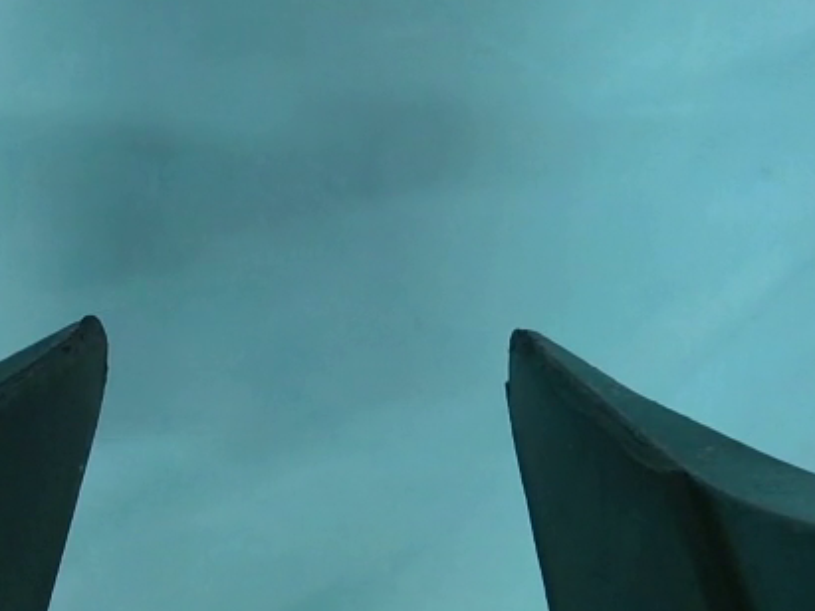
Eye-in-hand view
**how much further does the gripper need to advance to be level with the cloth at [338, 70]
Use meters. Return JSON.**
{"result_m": 0.082}

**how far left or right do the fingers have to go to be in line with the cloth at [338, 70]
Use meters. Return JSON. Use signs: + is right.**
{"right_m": 0.006}

